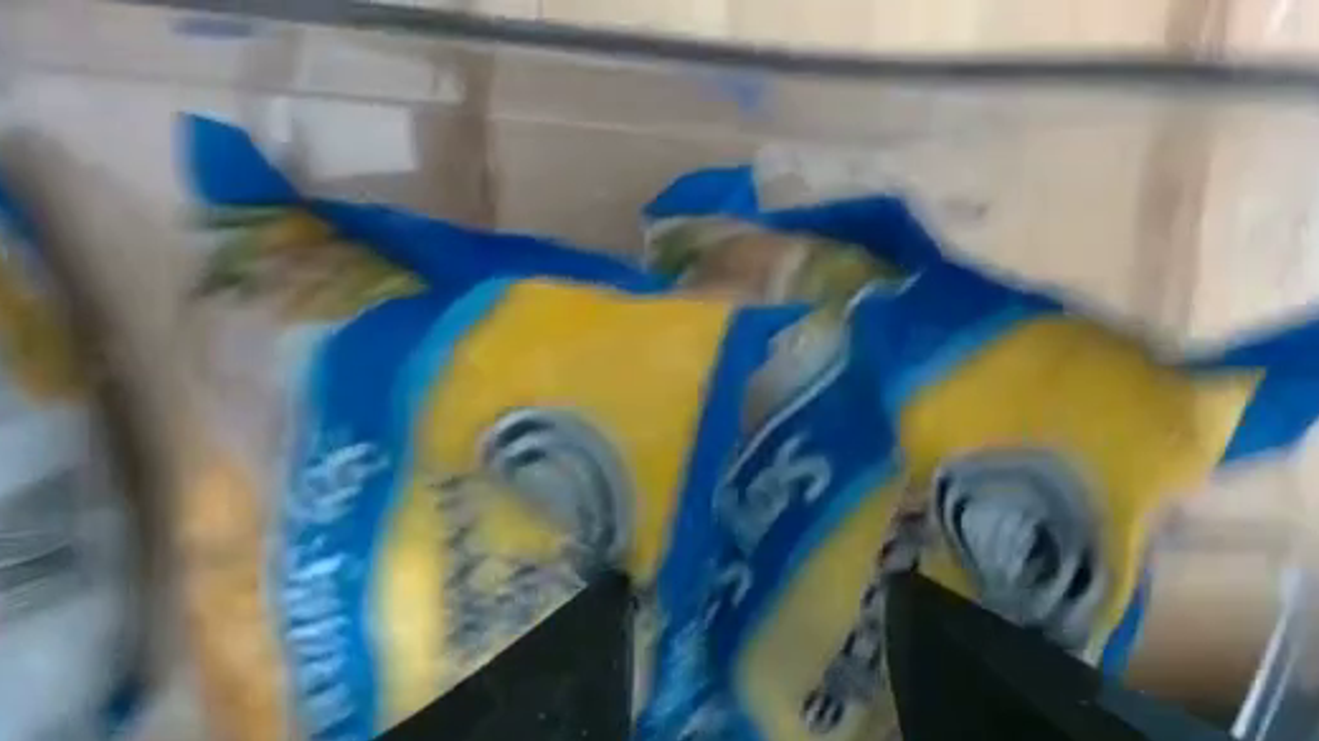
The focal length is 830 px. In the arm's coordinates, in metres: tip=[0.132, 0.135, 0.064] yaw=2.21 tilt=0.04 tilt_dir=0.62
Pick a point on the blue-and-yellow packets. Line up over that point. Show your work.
Blue-and-yellow packets: at (645, 508)
Spot straight below the gripper: (770, 602)
Error right in the image: about -0.016 m
Error up in the image: about 0.013 m
Image right, in the arm's axes = (cos(yaw), sin(yaw)) = (cos(2.21), sin(2.21)) = (-0.597, 0.803)
Image up, in the arm's axes = (-sin(yaw), cos(yaw)) = (-0.803, -0.597)
Move = error right * image right + error up * image up = -0.016 * (-0.597, 0.803) + 0.013 * (-0.803, -0.597) = (-0.001, -0.021) m
Goal = tip + move = (0.132, 0.135) + (-0.001, -0.021) = (0.131, 0.114) m
Length of the move = sqrt((-0.001)^2 + (-0.021)^2) = 0.021 m
Lined up to begin with (within 0.02 m)? 0.021 >= 0.02, so no
